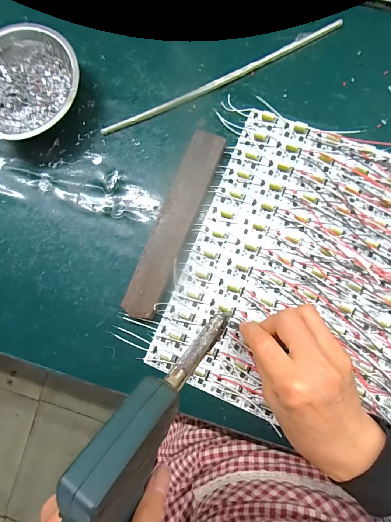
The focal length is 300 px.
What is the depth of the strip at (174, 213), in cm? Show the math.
Endpoints: (211, 133), (134, 318)
Physical size ≈ 20.6 cm
Apparent size = √((211 − 134)² + (318 − 133)²) = 200 px
Distance = focal length × physical size ÷ apparent size = 300 × 20.6 ÷ 200 = 30.9 cm
